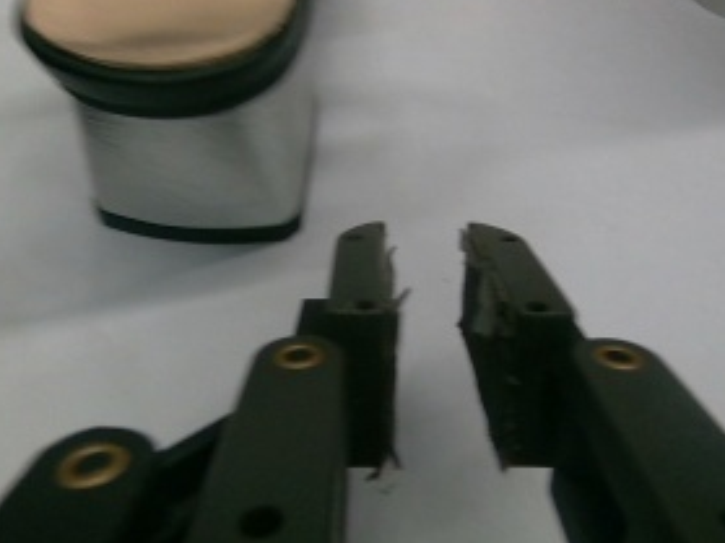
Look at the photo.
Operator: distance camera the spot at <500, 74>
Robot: 7.1 inches
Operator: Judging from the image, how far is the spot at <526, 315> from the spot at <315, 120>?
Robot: 4.2 inches
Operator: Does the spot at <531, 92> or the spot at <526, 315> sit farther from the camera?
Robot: The spot at <531, 92>
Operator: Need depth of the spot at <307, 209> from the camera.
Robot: 5.9 inches
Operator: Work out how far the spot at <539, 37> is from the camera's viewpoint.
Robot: 7.5 inches
